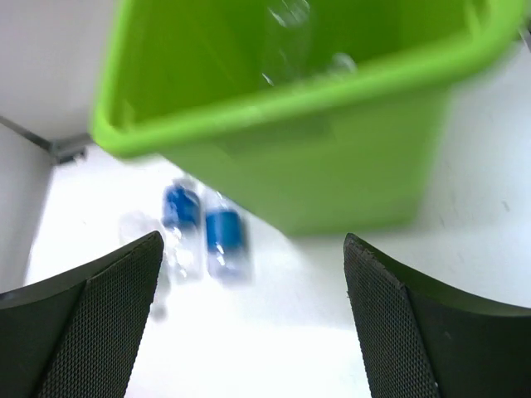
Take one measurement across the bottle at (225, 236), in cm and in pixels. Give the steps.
Physical size ~ 6.6 cm
Edge pixels: (207, 237), (244, 236)
Size in the image = sqrt((244 - 207)**2 + (237 - 236)**2) = 37 px
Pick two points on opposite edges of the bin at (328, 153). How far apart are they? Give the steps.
Physical size ~ 26.8 cm
Edge pixels: (93, 117), (442, 117)
Size in the image = 442 - 93 = 349 px
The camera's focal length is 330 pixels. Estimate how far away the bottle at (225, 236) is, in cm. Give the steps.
Distance from the camera = focal length * physical size / size in the image = 330 * 6.6 / 37 = 58.9 cm
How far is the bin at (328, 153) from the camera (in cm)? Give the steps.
Distance from the camera = focal length * physical size / size in the image = 330 * 26.8 / 349 = 25.3 cm
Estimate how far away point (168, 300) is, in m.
0.61
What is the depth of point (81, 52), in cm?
64.7
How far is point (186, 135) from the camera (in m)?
0.22
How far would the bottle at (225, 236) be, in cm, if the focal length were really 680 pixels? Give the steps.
Distance from the camera = focal length * physical size / size in the image = 680 * 6.6 / 37 = 121.3 cm
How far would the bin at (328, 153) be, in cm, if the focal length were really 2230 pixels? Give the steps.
Distance from the camera = focal length * physical size / size in the image = 2230 * 26.8 / 349 = 171.2 cm
